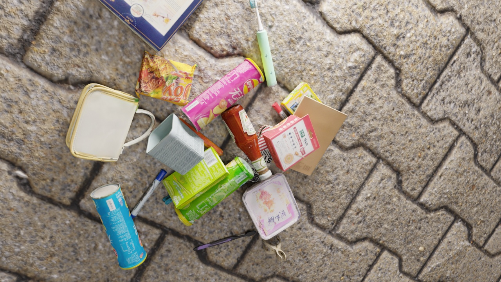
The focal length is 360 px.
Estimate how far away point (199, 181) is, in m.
0.892
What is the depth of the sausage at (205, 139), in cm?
92.1
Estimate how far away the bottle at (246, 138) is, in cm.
92.8
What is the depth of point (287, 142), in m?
0.938
